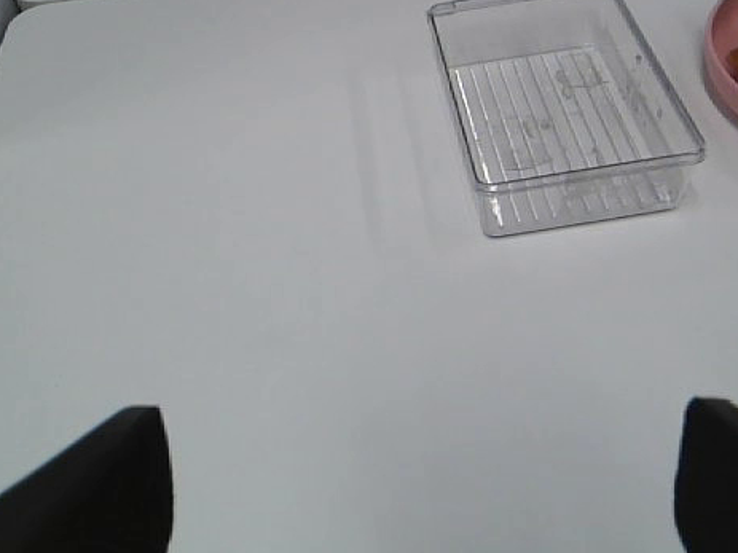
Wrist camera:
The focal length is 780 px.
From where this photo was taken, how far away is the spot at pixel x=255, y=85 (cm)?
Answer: 58.8cm
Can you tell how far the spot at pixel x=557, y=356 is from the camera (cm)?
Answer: 41.2cm
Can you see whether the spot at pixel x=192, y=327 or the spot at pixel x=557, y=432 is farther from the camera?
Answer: the spot at pixel x=192, y=327
